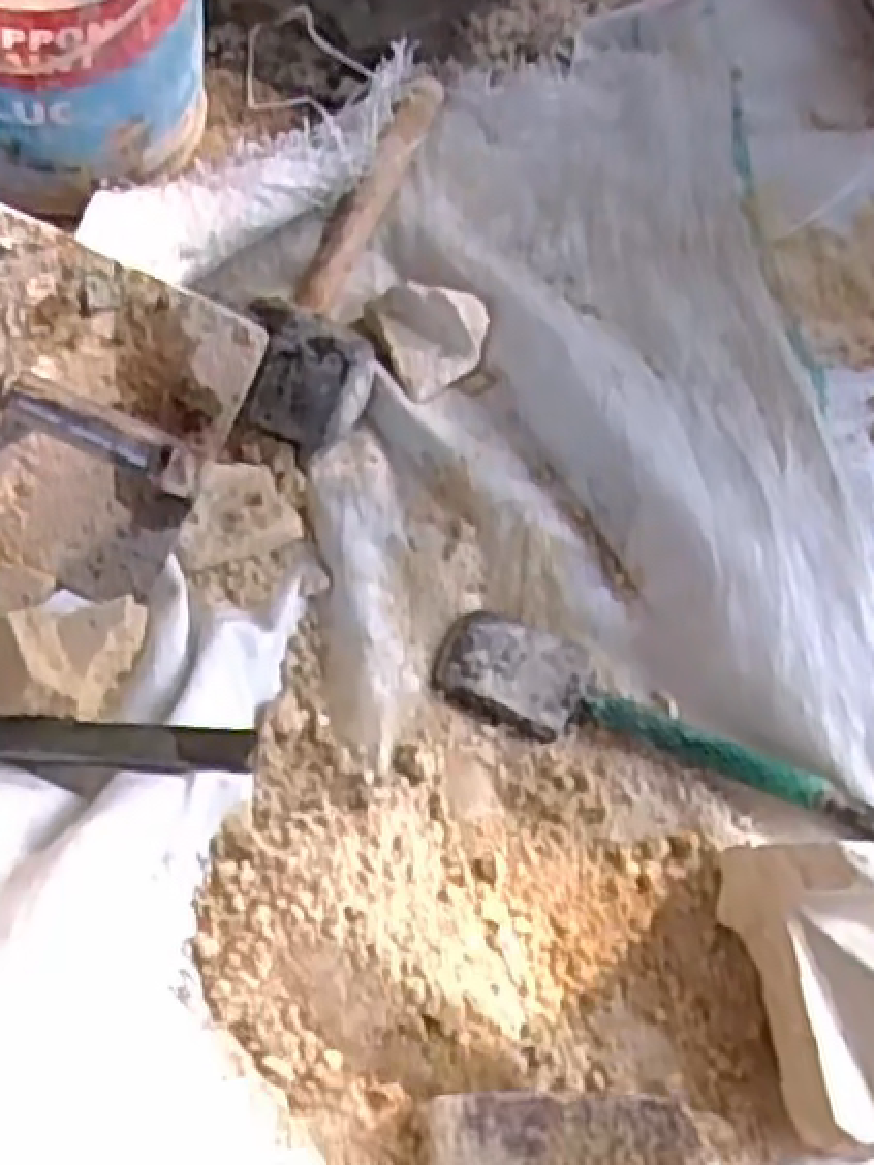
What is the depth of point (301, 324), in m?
0.751
